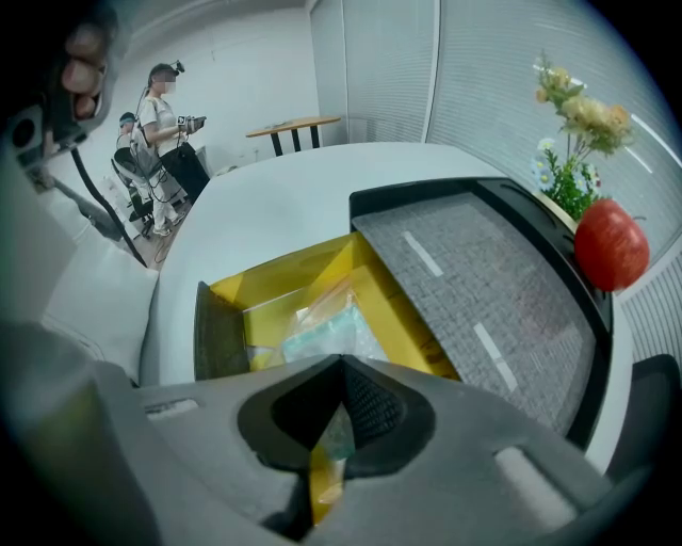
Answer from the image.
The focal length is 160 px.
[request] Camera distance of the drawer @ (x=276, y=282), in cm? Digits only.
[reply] 12.5
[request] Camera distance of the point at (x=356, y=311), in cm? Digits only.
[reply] 12.9
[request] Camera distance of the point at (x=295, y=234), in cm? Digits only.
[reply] 19.6
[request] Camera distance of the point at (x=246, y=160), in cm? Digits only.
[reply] 208.6
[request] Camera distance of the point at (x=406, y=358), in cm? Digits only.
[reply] 10.6
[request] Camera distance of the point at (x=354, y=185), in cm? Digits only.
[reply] 26.7
